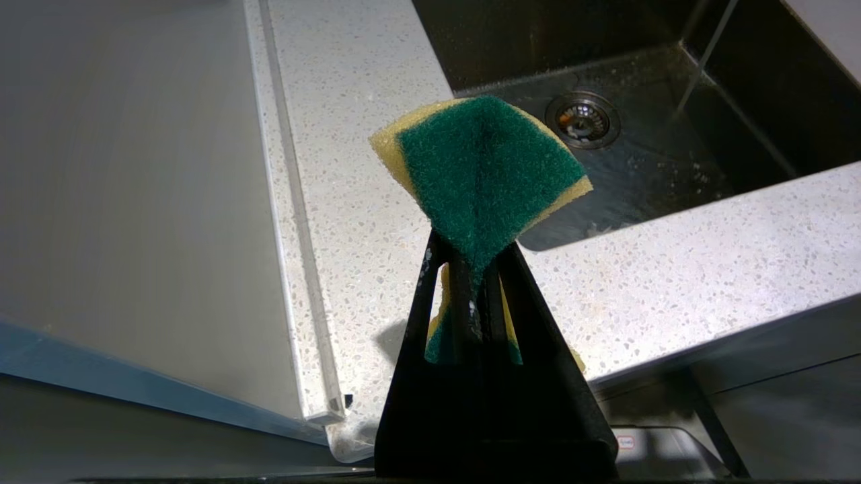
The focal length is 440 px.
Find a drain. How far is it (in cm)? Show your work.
Pixel: (581, 118)
Opposite edges: (561, 96), (609, 144)
Apparent size = √((609 - 561)² + (144 - 96)²) = 68 px
Real size ≈ 11.3 cm
Distance = focal length × real size / apparent size = 440 × 11.3 / 68 = 73.1 cm
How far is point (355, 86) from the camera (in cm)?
42.2
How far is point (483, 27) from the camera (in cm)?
62.9
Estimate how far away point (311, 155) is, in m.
0.38
